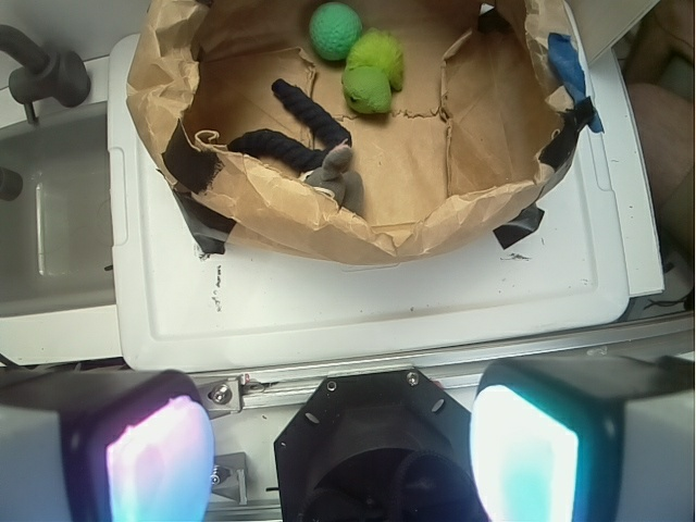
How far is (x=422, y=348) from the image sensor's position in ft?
0.918

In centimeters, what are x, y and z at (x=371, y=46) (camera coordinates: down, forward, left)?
(-16.5, 26.2, -3.1)

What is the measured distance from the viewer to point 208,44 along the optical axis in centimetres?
26.9

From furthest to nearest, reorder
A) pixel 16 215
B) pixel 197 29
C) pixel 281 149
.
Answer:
pixel 16 215 → pixel 281 149 → pixel 197 29

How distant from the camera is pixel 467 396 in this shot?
10.88 inches

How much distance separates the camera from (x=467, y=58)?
0.913ft

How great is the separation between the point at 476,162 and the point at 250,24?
210 mm

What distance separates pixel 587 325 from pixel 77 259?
0.470m

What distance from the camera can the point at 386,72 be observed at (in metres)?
0.264

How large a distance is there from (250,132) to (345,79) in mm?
81

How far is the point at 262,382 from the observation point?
0.279m

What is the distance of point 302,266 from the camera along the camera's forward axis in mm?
283

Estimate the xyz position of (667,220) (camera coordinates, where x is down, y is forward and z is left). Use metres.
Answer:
(-0.040, 0.288, -0.296)

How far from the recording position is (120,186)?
11.37 inches

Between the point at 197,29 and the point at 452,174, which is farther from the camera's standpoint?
the point at 452,174

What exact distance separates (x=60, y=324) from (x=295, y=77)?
12.17 inches

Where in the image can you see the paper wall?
(327,223)

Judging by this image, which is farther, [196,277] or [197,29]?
[196,277]
